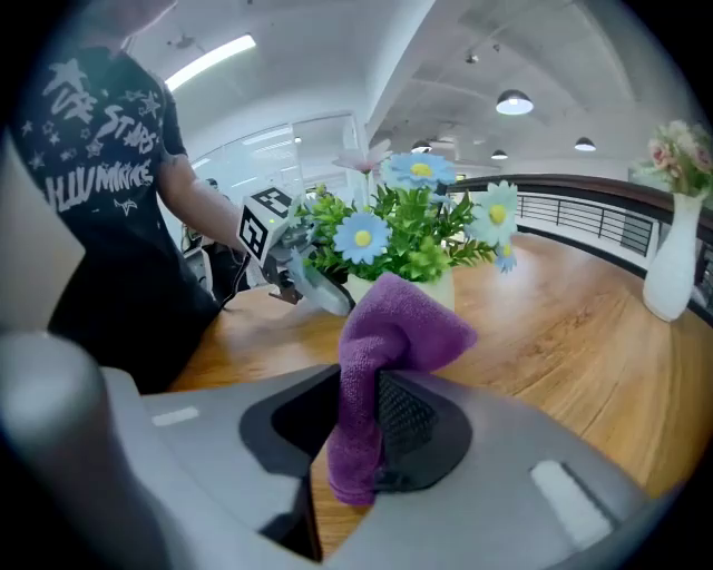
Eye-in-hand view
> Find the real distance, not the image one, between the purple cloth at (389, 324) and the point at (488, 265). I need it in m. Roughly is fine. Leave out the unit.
0.32
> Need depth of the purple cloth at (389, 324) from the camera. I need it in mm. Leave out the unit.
104
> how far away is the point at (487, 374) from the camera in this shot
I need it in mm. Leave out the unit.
118
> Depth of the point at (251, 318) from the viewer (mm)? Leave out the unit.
277
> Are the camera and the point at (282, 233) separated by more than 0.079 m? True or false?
True
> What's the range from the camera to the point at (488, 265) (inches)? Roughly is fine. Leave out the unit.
12
